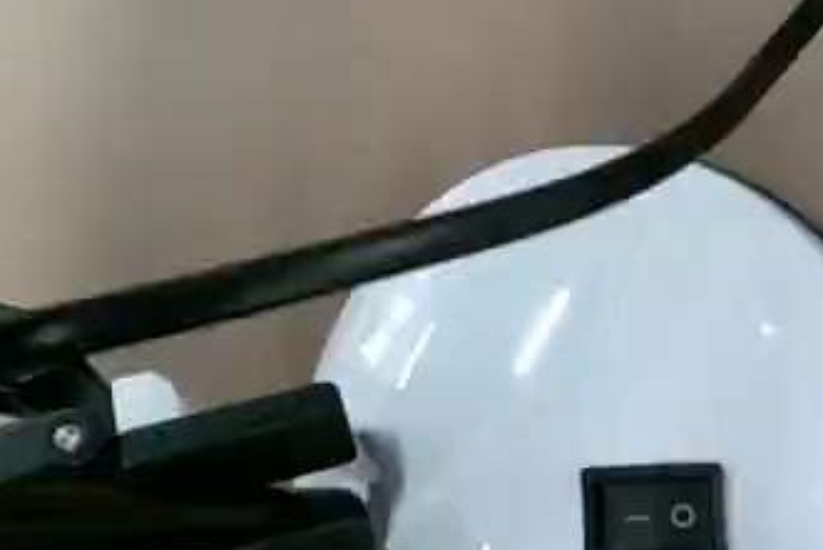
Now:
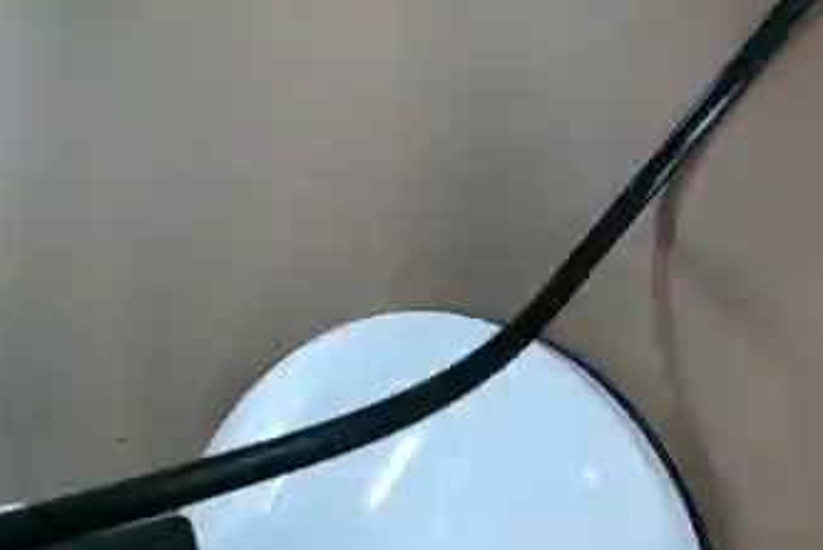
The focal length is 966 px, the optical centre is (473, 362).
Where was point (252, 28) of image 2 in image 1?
out of view
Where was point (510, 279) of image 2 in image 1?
[679, 109]
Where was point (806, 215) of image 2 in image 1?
out of view
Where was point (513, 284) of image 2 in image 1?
[682, 115]
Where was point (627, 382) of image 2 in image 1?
out of view
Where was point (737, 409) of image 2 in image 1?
out of view
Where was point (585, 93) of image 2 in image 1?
out of view
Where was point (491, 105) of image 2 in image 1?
out of view
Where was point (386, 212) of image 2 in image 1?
[529, 47]
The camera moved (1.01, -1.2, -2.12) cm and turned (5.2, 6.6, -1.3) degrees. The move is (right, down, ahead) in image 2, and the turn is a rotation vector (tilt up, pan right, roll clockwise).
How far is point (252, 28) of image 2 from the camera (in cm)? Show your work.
In image 1: out of view, so can't triangulate
Depth by eye: about 26.8 cm
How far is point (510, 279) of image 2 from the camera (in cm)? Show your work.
In image 1: (679, 109)
Lens distortion: small
Corrected for the turn = (679, 109) rotated by (-5.2, -6.6, 1.3) degrees = (567, 208)
Shift in y = 208 - 279 = -71 px
Pixels from centre = 208 - 362 = -154 px
Depth = (focal length * move down - pixels from centre * move ahead) / shift = (966 * (-1.2) - (-154) * (-2.12)) / (-71) = (-1159.2 - 326.48) / (-71) = -1485.68 / (-71) = 20.9 cm
